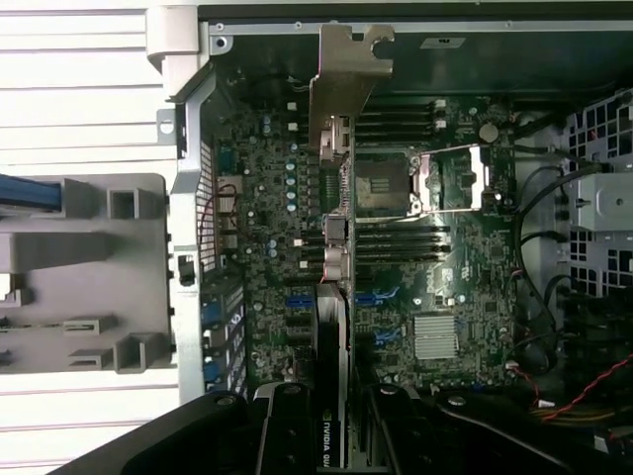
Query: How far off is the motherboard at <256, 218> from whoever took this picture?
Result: 40 centimeters
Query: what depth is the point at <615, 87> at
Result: 37 centimeters
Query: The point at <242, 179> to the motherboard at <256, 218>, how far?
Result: 4 centimeters
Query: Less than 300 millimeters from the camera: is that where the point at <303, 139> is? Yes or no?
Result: No
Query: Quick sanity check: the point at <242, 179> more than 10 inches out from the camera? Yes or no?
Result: Yes
